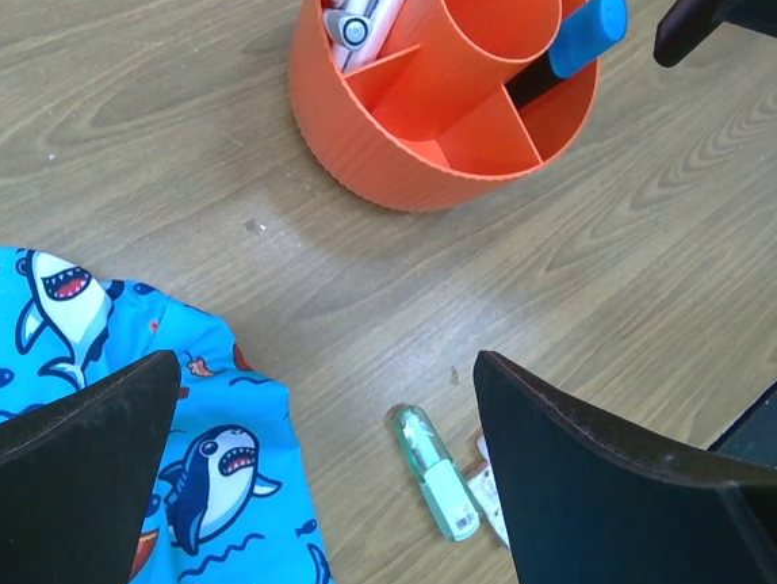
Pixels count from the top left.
* **the blue cap at <594, 26> distance to camera:** 223 mm.
* **estimated width of the blue cap at <594, 26>:** 22 mm.
